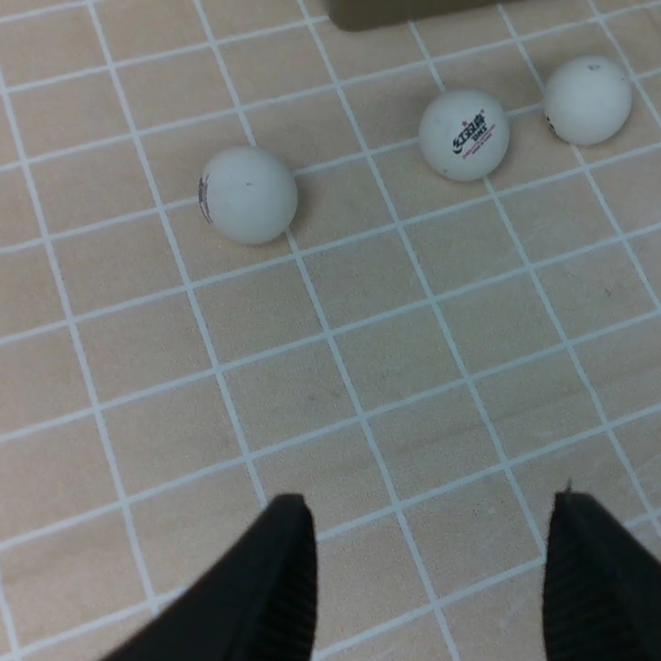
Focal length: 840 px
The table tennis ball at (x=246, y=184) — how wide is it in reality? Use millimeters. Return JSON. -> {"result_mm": 39}
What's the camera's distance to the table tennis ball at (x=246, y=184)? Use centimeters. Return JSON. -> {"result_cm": 33.2}
